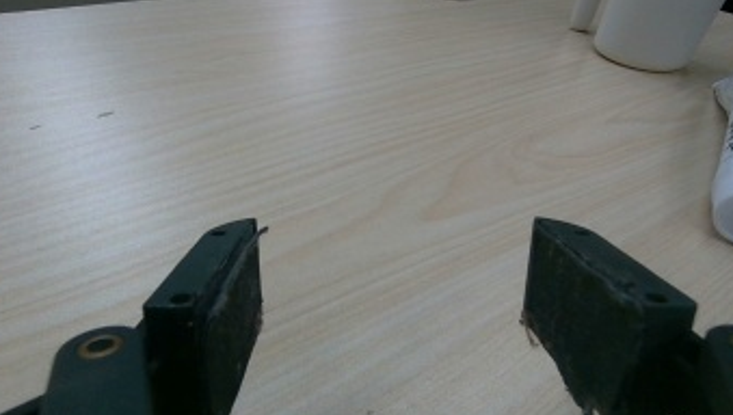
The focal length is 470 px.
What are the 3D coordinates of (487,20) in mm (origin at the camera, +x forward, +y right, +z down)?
(445, 113, -175)

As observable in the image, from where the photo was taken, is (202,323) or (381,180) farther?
(381,180)

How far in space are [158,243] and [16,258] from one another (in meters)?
0.050

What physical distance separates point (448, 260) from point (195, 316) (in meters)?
0.128

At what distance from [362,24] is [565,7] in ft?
0.769

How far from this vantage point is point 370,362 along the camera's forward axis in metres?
0.143

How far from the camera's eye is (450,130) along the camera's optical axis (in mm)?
266

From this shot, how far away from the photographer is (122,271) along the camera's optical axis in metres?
0.166

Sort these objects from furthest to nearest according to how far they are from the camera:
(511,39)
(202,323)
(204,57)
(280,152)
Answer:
(511,39) → (204,57) → (280,152) → (202,323)

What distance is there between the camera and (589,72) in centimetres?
35.0

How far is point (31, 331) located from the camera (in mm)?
143

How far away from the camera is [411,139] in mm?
256

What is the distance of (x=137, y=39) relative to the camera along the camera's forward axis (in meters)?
0.357

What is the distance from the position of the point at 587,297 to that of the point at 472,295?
0.291 feet

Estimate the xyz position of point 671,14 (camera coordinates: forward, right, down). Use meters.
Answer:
(0.326, 0.208, -0.132)

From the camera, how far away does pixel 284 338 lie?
148 mm

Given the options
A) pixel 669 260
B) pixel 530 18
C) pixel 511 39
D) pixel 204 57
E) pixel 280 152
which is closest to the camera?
pixel 669 260

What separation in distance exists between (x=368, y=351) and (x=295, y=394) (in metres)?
0.026

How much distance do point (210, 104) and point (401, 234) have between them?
0.152 meters

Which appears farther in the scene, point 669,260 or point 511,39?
point 511,39

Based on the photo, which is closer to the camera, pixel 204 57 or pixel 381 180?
pixel 381 180

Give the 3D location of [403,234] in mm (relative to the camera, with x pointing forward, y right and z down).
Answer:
(192, 15, 11)

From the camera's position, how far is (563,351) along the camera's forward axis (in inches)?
3.50
